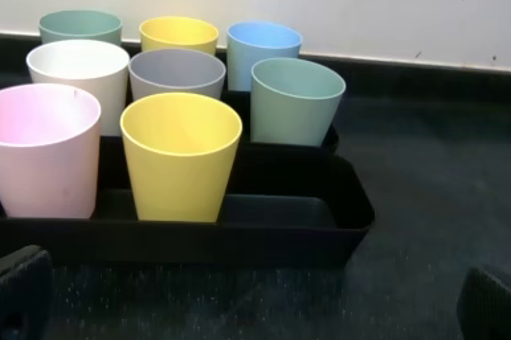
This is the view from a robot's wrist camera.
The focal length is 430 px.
check: width of the yellow cup at [180, 127] < 4.6 cm? Reply YES or NO.
=> NO
Depth of the white cup at [82, 64] from the viewer? No need to be exact.
=> Somewhere near 36 cm.
